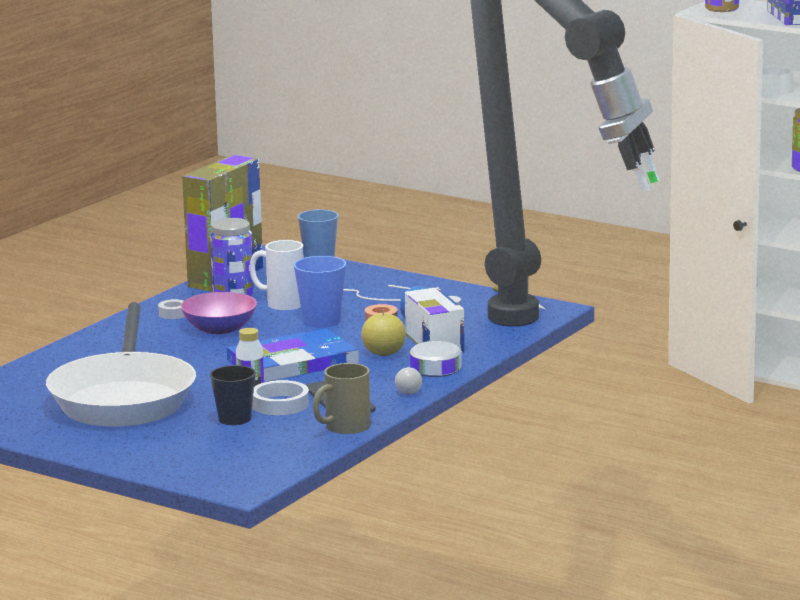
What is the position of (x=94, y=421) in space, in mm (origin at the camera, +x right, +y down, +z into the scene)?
(-482, 192, 4058)

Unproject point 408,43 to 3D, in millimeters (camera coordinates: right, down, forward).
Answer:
(26, -775, 7766)

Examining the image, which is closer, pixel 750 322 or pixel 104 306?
pixel 750 322

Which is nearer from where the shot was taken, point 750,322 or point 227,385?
point 227,385

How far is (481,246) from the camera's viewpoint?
7364 mm

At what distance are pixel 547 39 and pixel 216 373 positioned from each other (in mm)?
3595

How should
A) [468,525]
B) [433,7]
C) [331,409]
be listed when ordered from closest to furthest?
[331,409]
[468,525]
[433,7]

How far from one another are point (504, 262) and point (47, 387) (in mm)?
836

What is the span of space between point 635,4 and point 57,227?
1.824 metres

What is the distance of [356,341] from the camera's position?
4405 mm

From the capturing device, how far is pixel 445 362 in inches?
166.40

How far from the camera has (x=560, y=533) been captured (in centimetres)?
549.0

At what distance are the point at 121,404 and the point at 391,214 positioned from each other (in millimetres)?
3694

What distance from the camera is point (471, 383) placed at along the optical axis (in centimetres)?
422.6

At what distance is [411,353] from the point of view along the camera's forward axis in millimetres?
4252

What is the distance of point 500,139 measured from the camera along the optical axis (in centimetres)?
438.0

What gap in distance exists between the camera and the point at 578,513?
5.587 meters

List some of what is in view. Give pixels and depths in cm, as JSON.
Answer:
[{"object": "bowl", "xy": [219, 311], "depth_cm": 452.0}]
